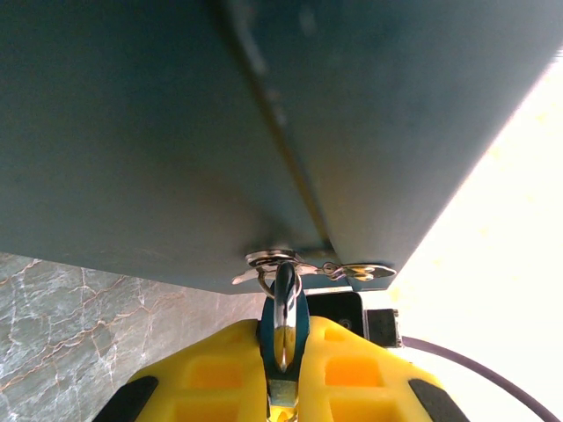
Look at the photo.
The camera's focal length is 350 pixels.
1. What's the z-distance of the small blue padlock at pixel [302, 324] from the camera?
It's about 7.5cm away.
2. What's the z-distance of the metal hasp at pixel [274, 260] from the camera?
It's about 8.3cm away.
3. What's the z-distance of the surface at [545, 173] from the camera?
It's about 58.5cm away.
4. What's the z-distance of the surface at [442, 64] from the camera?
It's about 3.3cm away.
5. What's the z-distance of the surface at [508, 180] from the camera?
It's about 59.8cm away.
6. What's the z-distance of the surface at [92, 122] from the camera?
It's about 4.1cm away.
